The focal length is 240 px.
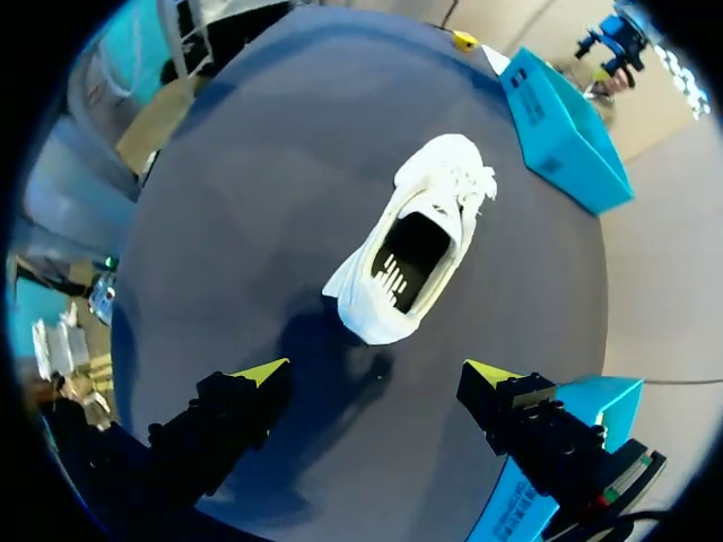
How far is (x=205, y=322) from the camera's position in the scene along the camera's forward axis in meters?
0.215

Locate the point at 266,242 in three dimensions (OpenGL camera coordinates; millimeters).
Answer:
(-125, 40, -245)

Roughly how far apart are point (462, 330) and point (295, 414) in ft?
0.734

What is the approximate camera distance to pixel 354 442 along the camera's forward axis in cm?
23.0

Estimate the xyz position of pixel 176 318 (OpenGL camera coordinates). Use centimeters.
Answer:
(-23.9, -4.9, -20.5)

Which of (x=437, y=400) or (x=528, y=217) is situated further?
(x=528, y=217)

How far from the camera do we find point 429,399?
0.843ft

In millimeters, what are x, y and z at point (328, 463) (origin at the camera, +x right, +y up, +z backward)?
(-59, -224, -218)

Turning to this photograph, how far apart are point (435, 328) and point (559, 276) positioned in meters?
0.276

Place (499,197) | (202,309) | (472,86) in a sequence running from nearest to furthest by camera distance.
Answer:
(202,309) → (499,197) → (472,86)

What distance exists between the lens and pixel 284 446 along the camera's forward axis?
0.211 metres

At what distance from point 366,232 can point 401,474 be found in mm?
318

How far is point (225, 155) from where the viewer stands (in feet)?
0.810

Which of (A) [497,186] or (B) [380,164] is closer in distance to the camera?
(B) [380,164]

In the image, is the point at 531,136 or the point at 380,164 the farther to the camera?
the point at 531,136

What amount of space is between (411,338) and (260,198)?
0.245 meters

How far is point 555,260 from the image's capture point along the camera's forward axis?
1.115ft

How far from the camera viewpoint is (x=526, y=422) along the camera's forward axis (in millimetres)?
53

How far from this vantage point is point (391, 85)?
325mm

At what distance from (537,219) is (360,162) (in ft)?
1.027

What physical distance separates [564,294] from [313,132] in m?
0.491

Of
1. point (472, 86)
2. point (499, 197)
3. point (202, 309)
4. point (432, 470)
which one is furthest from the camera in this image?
point (472, 86)

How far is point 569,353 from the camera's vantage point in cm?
32.2
